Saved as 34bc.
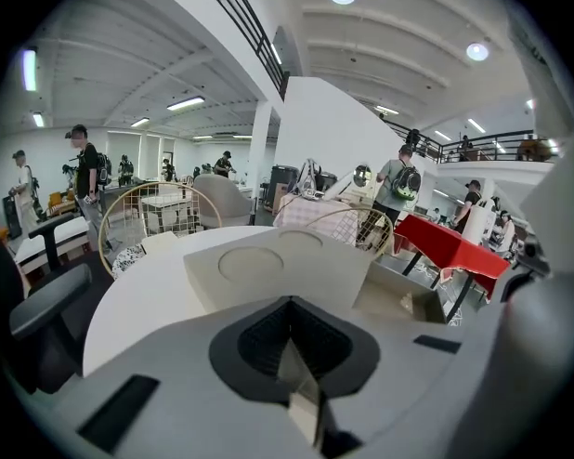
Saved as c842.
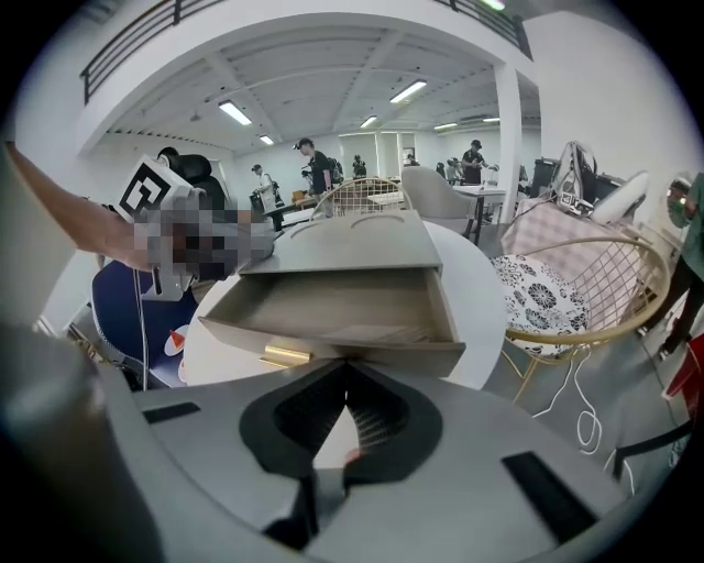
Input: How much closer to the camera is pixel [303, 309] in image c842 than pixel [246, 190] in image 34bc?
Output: 8 feet
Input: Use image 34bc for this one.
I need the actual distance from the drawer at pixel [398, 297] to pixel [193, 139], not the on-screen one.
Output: about 24 feet
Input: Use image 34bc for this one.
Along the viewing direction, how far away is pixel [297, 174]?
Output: about 10 feet
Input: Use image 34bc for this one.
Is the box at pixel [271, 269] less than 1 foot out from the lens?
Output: yes
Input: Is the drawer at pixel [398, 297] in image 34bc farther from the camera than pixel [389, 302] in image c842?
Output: yes
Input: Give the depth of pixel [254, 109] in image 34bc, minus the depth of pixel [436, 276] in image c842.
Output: 8 feet
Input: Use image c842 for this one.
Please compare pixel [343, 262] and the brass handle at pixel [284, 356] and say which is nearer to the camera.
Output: the brass handle at pixel [284, 356]
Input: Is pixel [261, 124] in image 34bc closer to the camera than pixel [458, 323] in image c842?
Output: no
